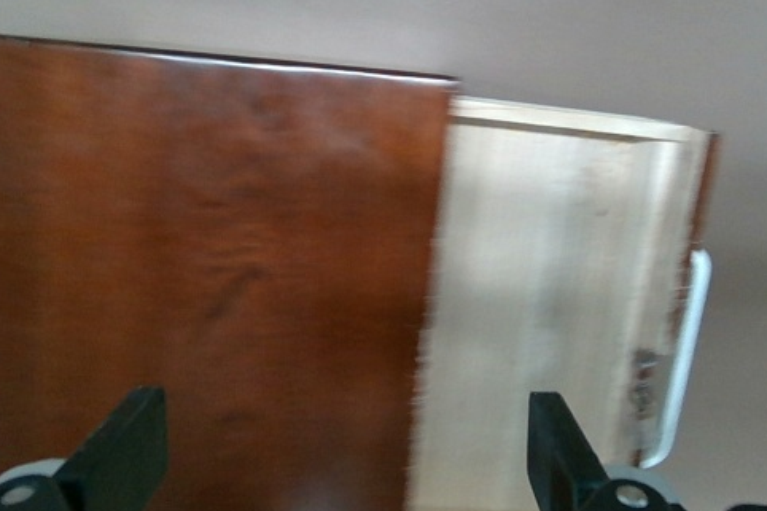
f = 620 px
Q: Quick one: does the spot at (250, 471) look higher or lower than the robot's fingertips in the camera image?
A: Lower.
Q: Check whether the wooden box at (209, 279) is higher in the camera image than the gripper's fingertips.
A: Yes.
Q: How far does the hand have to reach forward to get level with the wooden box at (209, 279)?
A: 18.0 cm.
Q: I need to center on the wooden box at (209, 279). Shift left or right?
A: Left.
